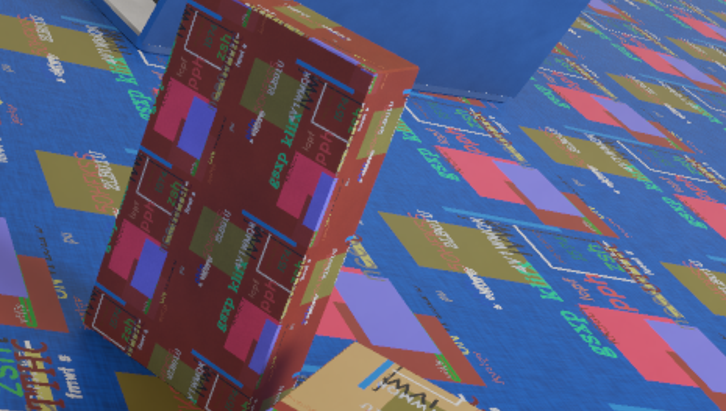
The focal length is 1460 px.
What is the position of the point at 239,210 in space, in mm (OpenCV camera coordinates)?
(-50, 2, 596)

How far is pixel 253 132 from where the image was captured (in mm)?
587

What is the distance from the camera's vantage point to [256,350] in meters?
0.601

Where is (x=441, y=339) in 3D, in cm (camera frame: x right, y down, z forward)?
(4.0, 7.0, 76.8)

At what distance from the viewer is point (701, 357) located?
875 millimetres

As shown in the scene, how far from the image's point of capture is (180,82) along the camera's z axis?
602 millimetres

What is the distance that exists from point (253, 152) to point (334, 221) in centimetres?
4.3

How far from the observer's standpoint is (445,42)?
113.4 centimetres

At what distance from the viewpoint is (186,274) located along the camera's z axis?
0.615 m

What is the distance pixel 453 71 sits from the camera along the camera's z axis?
3.823 feet

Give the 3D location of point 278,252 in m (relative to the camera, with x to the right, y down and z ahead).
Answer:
(-0.034, 0.019, 0.589)

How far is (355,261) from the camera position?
32.26 inches

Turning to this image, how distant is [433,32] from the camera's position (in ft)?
3.669
